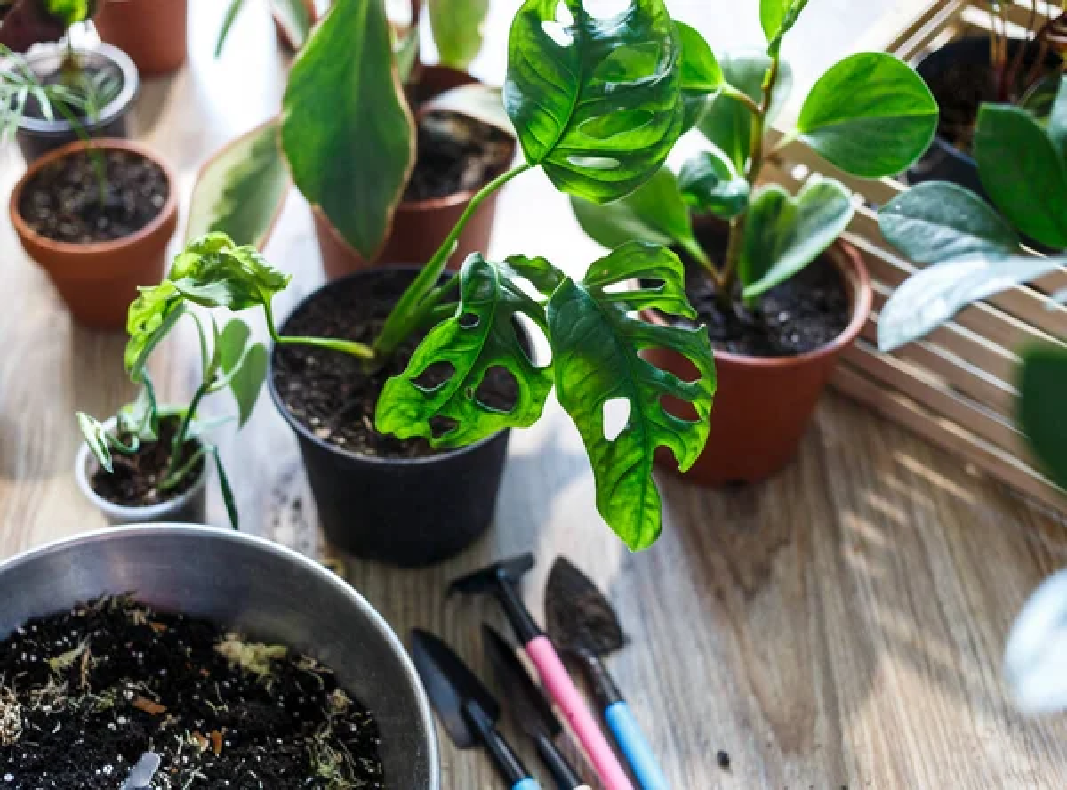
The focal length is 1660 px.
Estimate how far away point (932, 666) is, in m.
0.903
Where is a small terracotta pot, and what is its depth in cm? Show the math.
Position in the image: (765, 394)
Endpoints: (689, 479), (868, 276)
Span in pixels = √((868 - 689)² + (479 - 276)²) = 271 px
Real span ≈ 15.1 cm
Depth = focal length × real span / span in pixels = 1660 × 15.1 / 271 = 92.5 cm
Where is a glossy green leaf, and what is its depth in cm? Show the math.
Position in the image: (630, 378)
Endpoints: (619, 249), (641, 548)
Span in pixels = √((641 - 619)² + (548 - 249)²) = 300 px
Real span ≈ 13.4 cm
Depth = focal length × real span / span in pixels = 1660 × 13.4 / 300 = 74.1 cm
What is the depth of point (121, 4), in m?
1.120
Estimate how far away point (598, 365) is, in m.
0.739
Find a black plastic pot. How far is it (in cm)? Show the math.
Position in the image: (395, 488)
Endpoints: (299, 306), (445, 559)
Span in pixels = √((445 - 299)² + (559 - 306)²) = 292 px
Real span ≈ 15.6 cm
Depth = focal length × real span / span in pixels = 1660 × 15.6 / 292 = 88.7 cm
